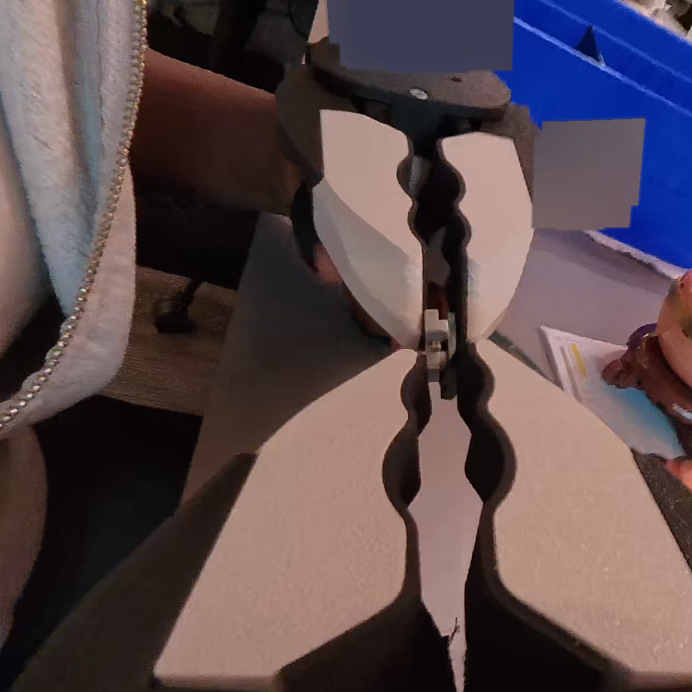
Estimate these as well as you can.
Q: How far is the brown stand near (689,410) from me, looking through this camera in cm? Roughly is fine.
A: 27 centimetres
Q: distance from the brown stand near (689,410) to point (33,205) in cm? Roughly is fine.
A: 28 centimetres
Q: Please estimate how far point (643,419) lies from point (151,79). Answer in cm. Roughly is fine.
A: 30 centimetres
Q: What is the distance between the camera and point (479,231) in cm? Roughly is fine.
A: 16 centimetres
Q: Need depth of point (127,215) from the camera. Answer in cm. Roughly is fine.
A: 22 centimetres
